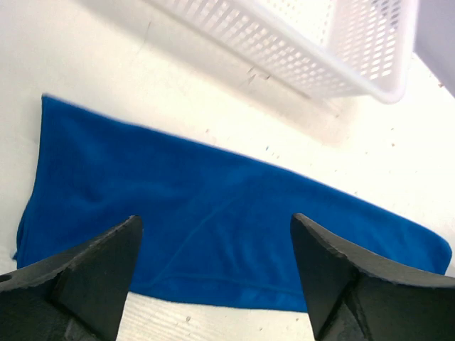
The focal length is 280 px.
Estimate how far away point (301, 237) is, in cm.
13.0
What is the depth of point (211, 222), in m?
0.282
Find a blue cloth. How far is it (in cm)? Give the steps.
Pixel: (215, 207)
Edge pixels: (218, 304), (250, 159)
Apparent size = √((250 - 218)² + (304 - 159)²) = 148 px
Real size ≈ 15.5 cm
Distance = focal length · real size / apparent size = 280 · 15.5 / 148 = 29.3 cm
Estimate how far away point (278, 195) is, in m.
0.322
